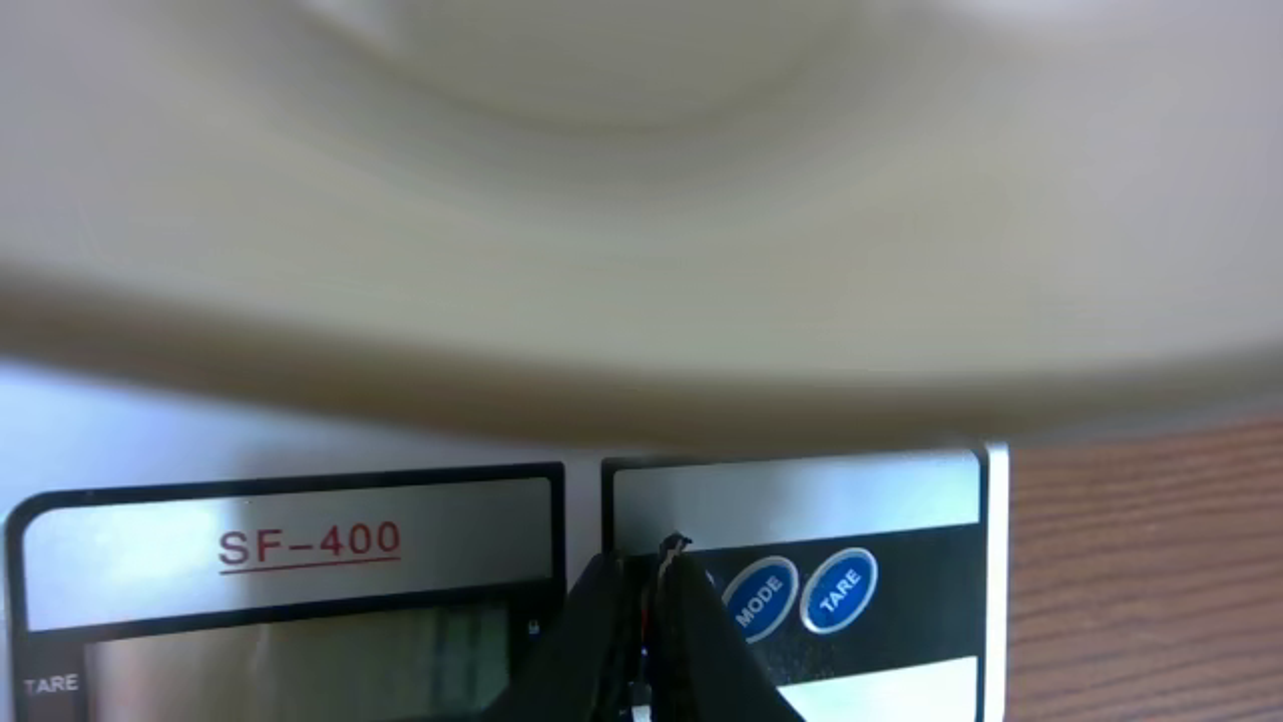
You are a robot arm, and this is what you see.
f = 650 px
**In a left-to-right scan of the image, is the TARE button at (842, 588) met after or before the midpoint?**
after

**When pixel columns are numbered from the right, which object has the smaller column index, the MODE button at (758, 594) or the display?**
the MODE button

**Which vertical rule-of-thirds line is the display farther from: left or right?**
right

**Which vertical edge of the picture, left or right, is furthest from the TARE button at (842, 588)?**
left

